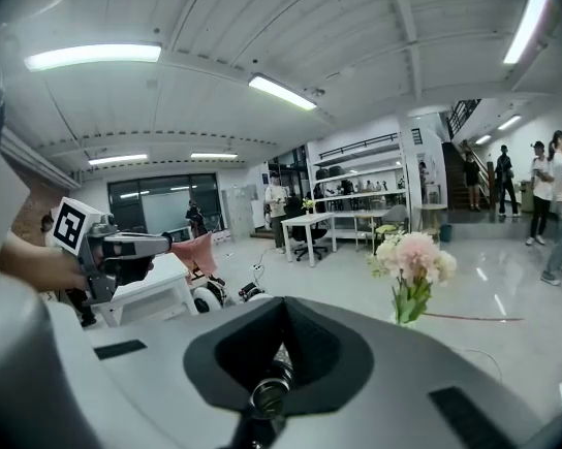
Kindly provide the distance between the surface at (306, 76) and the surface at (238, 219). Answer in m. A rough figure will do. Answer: 4.4
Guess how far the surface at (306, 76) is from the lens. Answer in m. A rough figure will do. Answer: 1.7
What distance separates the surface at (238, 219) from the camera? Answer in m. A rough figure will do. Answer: 5.2
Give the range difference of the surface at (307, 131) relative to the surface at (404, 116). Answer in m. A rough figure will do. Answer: 1.6
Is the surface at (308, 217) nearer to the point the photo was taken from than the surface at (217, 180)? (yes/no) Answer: yes
